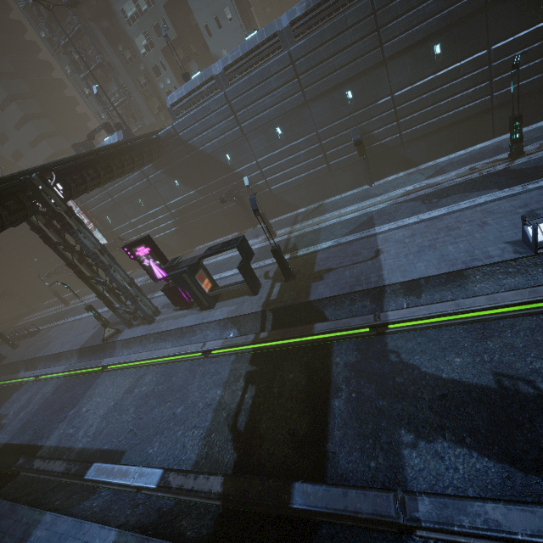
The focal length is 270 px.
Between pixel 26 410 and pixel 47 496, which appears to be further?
pixel 26 410

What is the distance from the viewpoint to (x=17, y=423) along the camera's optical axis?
20.1 meters

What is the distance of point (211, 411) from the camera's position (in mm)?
12938

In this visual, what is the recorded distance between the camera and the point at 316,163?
79.9 ft

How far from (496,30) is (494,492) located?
82.7 ft

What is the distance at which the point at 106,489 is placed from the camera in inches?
469

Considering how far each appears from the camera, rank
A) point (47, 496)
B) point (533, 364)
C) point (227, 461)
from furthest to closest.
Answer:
1. point (47, 496)
2. point (227, 461)
3. point (533, 364)

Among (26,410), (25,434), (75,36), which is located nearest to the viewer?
(25,434)

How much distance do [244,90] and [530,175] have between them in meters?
20.4

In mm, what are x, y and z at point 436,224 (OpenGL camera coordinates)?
(9174, 2618, -15094)

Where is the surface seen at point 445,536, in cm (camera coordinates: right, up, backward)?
(414, -630, -645)

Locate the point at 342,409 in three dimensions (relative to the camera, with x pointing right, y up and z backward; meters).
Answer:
(2.67, -5.19, -10.22)

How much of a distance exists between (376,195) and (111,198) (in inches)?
1138

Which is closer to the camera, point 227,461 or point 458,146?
point 227,461

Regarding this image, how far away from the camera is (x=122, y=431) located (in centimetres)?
1452

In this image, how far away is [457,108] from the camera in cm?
2012

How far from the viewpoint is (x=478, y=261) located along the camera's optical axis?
38.0ft

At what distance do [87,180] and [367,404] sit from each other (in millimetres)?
21462

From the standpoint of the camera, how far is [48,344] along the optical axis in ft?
92.2

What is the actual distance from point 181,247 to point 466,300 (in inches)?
1187

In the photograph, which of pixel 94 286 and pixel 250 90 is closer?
pixel 94 286

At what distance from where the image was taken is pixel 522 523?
5770 mm

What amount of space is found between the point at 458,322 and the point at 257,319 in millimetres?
9853
